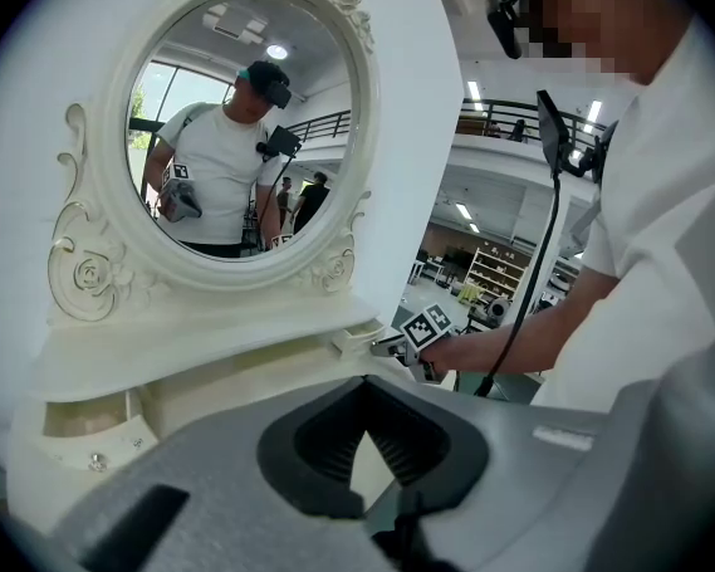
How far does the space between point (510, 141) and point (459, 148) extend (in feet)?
2.522

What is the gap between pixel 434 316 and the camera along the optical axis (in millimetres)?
362

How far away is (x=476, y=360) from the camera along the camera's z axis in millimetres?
308

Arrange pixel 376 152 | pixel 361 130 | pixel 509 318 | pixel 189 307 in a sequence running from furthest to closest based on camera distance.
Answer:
pixel 509 318
pixel 376 152
pixel 361 130
pixel 189 307

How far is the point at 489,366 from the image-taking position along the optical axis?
0.961ft

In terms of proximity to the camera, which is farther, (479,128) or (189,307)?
(479,128)

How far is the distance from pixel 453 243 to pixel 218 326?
5650 mm

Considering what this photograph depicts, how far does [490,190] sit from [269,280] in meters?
4.077

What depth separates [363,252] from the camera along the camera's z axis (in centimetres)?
62.2

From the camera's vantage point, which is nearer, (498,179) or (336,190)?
(336,190)

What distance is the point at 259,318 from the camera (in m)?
0.376

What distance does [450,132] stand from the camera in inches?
31.49

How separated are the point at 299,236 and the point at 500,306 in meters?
3.155

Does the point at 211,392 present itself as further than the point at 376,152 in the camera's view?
No

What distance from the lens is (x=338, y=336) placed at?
18.73 inches

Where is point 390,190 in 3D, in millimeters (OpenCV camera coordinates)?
(109, -322, 596)

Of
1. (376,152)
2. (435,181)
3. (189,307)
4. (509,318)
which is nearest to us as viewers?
(189,307)

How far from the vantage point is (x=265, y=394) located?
0.306 m

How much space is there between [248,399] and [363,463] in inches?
8.89

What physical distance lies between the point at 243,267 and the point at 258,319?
0.114 m

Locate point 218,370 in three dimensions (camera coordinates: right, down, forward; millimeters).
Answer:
(-276, 166, 308)

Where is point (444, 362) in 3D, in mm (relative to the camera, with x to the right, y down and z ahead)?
(176, 156, 351)

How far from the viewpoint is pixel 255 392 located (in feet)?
0.986
